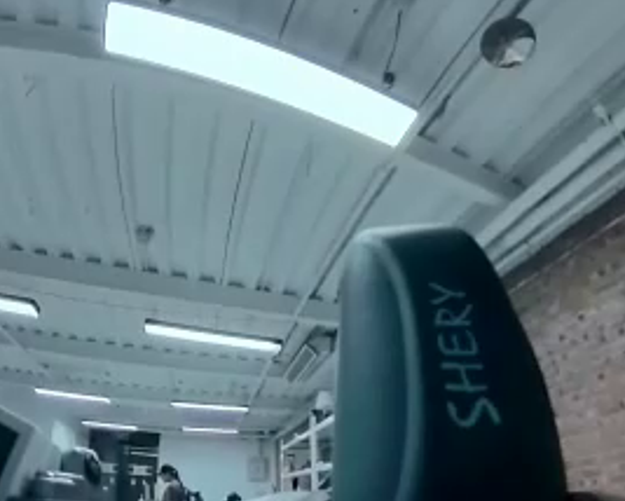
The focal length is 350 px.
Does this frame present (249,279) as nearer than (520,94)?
No

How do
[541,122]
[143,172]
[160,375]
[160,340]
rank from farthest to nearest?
1. [160,375]
2. [160,340]
3. [143,172]
4. [541,122]

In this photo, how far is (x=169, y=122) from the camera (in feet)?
6.287

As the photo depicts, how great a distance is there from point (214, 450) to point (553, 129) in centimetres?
583.7

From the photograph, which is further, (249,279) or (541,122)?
(249,279)

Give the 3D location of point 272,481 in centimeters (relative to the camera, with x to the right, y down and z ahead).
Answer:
(-81.2, 337.4, 484.2)

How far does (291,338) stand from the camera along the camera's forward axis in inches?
154.43

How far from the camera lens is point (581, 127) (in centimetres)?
154.6

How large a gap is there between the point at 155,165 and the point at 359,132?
1295 millimetres

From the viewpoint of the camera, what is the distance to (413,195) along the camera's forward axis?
86.27 inches

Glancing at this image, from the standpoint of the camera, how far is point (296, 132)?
1.906 metres

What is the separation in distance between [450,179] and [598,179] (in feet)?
2.490

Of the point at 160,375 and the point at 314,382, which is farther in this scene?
the point at 160,375

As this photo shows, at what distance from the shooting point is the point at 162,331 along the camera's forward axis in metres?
3.018

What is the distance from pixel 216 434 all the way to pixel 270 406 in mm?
1335

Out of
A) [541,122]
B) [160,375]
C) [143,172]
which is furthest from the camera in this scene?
[160,375]

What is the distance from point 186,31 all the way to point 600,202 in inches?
79.47

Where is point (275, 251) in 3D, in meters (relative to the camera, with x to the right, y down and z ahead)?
(-0.280, 0.007, 2.784)

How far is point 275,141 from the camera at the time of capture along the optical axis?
1967mm

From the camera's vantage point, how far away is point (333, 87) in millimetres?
1303

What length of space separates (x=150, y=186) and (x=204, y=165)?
1.366ft

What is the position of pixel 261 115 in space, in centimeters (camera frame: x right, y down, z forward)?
(-25.5, -61.8, 171.7)

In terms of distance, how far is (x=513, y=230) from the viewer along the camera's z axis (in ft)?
5.832
